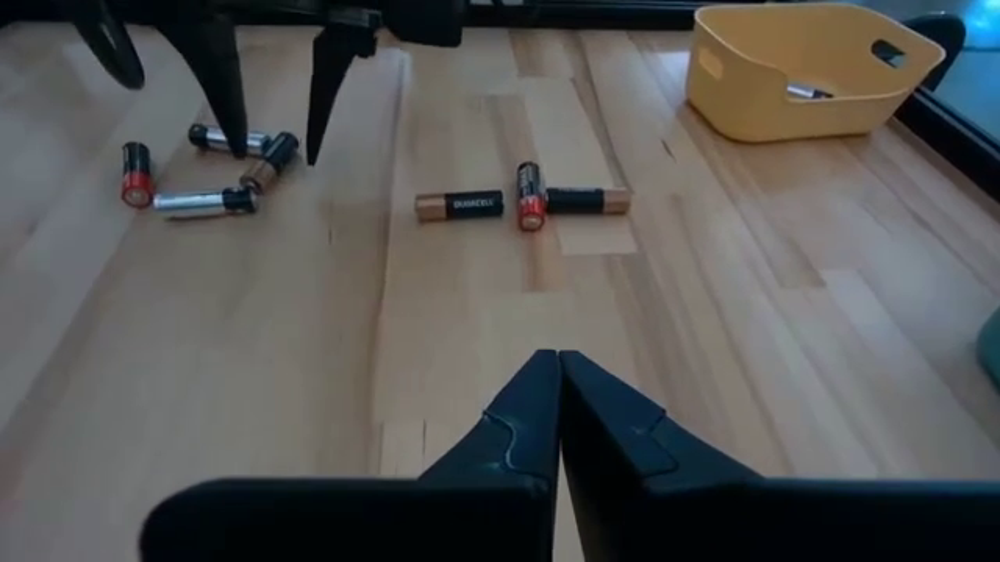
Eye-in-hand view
For the fingers to line up with the copper-tipped battery at pixel (474, 203), the hand should shift 2.8 cm to the left.
The axial distance from the jaws to the copper-tipped battery at pixel (474, 203) is 18.3 cm.
